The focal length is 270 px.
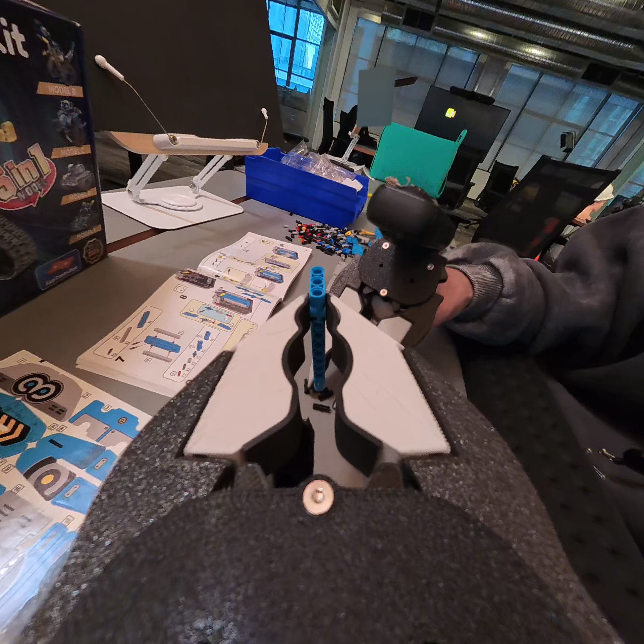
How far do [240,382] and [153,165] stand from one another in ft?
1.643

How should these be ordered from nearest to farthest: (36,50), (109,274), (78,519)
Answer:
(78,519) → (36,50) → (109,274)

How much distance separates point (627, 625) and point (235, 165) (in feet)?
3.748

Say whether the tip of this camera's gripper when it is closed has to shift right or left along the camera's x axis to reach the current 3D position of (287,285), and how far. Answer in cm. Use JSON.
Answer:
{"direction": "left", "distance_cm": 4.9}

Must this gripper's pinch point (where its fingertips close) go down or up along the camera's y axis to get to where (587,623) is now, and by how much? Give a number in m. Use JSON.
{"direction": "down", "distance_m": 0.060}

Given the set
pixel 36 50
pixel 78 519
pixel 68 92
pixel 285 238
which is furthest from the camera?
pixel 285 238

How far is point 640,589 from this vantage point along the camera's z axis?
7.10 inches

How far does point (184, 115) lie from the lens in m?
0.393

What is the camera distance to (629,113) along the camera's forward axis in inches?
195.25

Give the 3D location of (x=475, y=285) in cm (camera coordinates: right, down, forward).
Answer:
(16.6, -3.9, 29.4)

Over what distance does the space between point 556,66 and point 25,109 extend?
309.21 inches

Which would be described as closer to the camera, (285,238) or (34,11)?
(34,11)

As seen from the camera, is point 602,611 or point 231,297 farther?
point 231,297

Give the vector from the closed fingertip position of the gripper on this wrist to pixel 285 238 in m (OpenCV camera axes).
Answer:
(-0.073, -0.155, 0.395)

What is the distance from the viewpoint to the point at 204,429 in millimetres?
68

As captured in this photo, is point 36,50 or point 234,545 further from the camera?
point 36,50

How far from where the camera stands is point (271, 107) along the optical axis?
56.3cm

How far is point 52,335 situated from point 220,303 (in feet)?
0.485

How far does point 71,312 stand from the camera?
27.0 centimetres

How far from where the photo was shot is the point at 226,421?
7.0 centimetres

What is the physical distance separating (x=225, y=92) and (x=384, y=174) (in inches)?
47.57

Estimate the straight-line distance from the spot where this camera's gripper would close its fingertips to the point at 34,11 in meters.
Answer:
0.299

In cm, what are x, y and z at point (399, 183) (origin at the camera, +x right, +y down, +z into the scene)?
(41.9, -74.8, 146.4)

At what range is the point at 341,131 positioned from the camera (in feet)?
10.296

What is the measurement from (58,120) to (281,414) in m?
0.339

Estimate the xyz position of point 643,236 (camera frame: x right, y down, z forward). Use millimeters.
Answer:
(361, -96, 303)

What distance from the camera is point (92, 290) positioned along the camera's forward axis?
0.987 ft
